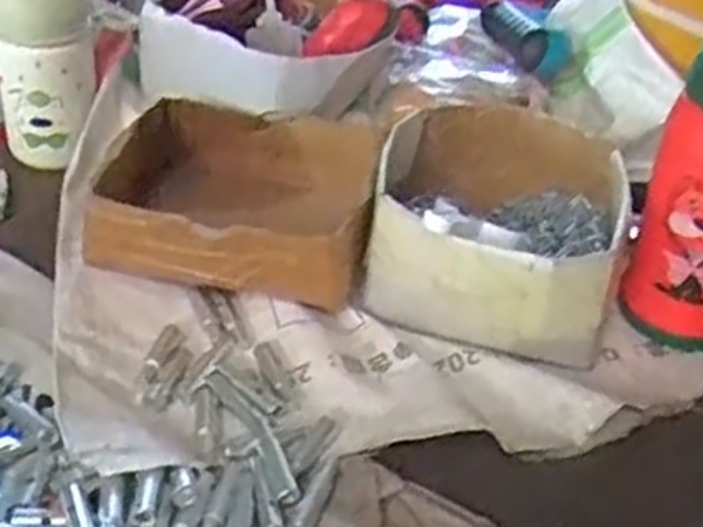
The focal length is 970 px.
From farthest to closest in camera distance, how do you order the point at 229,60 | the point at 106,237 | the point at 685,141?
the point at 229,60, the point at 106,237, the point at 685,141

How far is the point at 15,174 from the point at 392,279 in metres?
0.29

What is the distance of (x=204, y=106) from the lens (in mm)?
674

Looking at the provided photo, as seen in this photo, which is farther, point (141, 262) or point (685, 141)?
point (141, 262)

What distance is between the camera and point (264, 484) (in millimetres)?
495

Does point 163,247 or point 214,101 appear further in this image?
point 214,101

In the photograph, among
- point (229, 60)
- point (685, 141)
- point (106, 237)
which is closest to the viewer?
point (685, 141)

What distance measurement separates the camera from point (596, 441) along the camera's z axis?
52.8 centimetres

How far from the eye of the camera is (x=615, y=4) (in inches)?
25.59

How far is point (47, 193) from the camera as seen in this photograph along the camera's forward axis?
0.66 metres

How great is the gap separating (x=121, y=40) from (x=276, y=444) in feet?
1.10

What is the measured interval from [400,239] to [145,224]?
0.495ft

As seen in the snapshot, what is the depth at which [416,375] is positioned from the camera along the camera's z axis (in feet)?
1.84

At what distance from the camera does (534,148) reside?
2.118 ft

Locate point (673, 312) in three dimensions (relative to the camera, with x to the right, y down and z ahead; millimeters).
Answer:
(201, 31, 602)

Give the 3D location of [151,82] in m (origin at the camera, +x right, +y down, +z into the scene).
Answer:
(-0.142, -0.129, 0.694)

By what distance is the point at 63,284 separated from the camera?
596mm

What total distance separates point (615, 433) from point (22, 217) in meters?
0.41

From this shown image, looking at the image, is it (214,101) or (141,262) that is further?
(214,101)

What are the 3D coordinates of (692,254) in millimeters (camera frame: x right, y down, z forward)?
(197, -5, 558)

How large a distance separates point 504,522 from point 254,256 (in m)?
0.21

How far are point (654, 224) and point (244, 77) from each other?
28.3 cm

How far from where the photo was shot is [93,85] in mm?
675
